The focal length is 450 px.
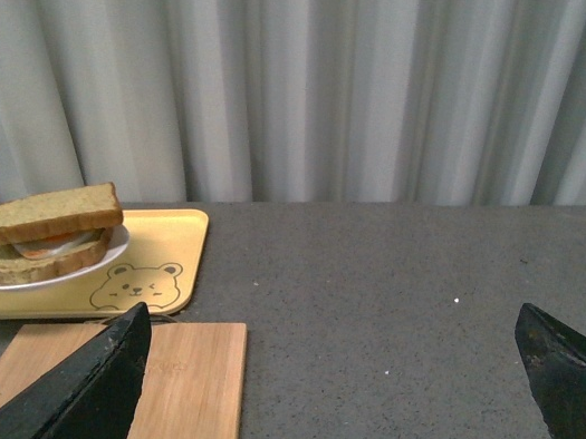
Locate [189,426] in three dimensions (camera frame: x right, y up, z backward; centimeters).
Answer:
(-8.4, -16.8, -36.0)

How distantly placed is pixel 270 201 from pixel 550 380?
69.2 centimetres

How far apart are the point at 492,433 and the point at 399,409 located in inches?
3.10

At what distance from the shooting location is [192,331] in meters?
0.459

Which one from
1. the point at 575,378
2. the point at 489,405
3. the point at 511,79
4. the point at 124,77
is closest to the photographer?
the point at 575,378

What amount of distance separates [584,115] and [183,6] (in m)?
0.613

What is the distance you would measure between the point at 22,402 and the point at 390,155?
68.0cm

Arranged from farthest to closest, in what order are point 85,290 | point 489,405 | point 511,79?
1. point 511,79
2. point 85,290
3. point 489,405

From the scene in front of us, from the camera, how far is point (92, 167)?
2.346 ft

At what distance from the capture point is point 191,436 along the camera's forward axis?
35.2cm

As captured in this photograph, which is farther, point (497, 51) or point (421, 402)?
point (497, 51)

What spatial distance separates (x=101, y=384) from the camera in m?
0.077

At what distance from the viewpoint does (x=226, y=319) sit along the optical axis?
1.630ft

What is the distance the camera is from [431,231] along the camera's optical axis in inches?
26.27

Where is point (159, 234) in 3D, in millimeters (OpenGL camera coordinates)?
(-197, -22, -651)

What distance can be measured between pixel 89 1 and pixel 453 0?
0.491 m

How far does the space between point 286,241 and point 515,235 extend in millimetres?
336

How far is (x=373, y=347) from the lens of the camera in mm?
462

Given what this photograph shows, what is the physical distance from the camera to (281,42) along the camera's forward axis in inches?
25.06

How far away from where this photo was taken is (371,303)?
52.1cm

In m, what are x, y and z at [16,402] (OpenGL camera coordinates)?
(-0.043, -0.029, -0.068)

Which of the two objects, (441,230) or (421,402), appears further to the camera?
(441,230)

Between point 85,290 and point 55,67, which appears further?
point 55,67
